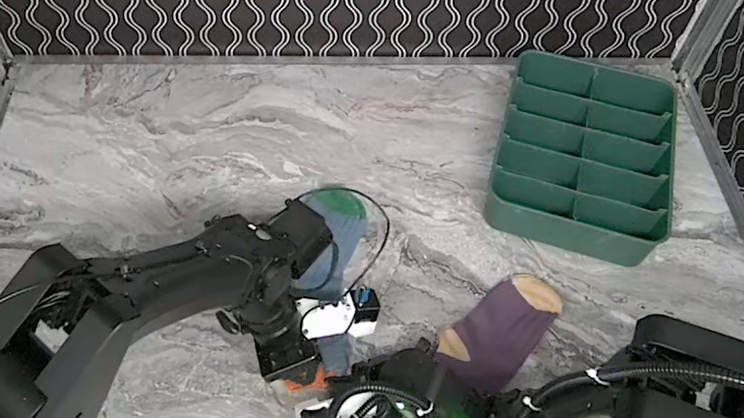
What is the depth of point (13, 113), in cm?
116.0
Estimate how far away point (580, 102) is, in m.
1.085
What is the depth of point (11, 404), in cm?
47.7
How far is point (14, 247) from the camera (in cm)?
101.1
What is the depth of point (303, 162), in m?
1.097
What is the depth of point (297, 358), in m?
0.782
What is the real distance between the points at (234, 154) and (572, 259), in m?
0.511
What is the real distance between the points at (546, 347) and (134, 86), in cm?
74.3
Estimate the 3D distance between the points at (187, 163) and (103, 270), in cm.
57.2
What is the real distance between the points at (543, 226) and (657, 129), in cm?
27.8
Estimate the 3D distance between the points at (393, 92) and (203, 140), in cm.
32.3
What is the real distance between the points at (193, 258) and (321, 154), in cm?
52.7
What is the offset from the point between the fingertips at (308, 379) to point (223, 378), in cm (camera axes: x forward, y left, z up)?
1.7, 10.4, -0.5
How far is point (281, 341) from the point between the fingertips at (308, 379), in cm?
12.2
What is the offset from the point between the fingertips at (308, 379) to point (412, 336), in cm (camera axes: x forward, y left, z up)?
5.1, -13.4, 3.9
